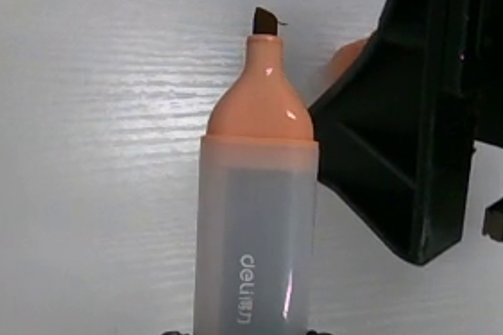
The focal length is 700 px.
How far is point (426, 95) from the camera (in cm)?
16.8
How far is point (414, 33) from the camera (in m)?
0.177
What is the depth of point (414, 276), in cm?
28.1
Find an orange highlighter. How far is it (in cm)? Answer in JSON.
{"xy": [260, 151], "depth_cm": 13.9}
